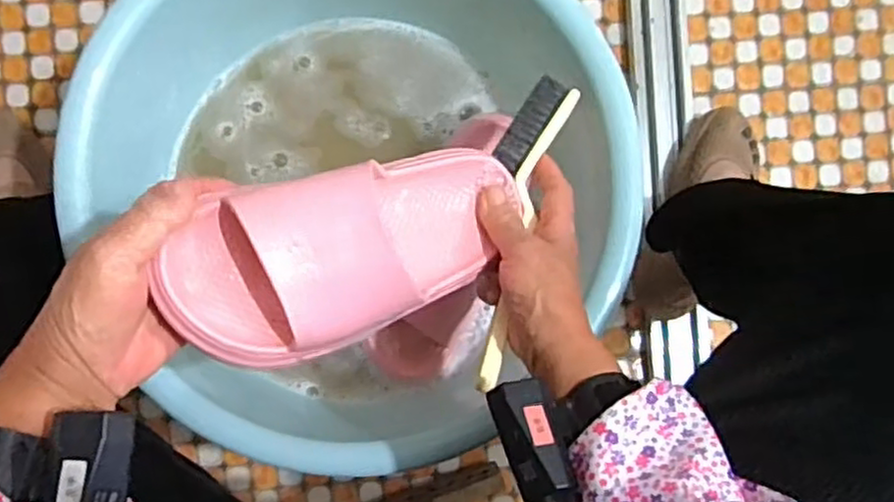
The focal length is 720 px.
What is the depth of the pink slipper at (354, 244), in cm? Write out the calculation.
Edge pixels: (159, 249), (514, 181)
Real size parallel to the image plane ~ 21.6 cm
Size in the image = sqrt((514 - 159)**2 + (249 - 181)**2) = 361 px
Distance from the camera = focal length * real size / size in the image = 720 * 21.6 / 361 = 43.1 cm
